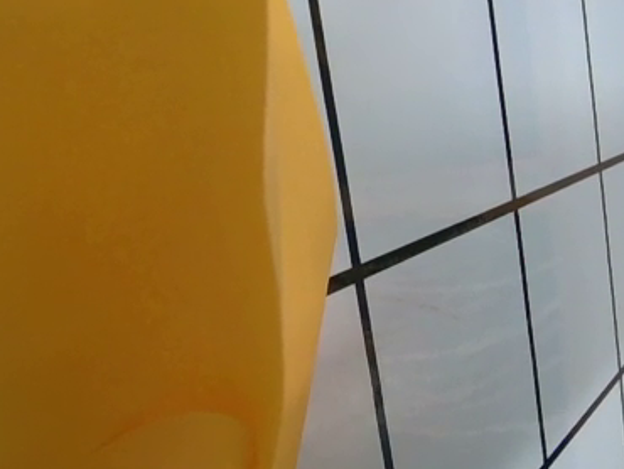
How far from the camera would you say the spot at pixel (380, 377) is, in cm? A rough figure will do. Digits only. 17
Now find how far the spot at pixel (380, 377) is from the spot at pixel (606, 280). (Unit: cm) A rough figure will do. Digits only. 19
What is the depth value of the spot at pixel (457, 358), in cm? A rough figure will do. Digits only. 21
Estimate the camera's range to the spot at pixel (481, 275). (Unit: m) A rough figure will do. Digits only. 0.22
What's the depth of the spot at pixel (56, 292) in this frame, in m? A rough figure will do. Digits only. 0.10
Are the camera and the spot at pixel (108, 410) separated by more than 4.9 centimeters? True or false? true
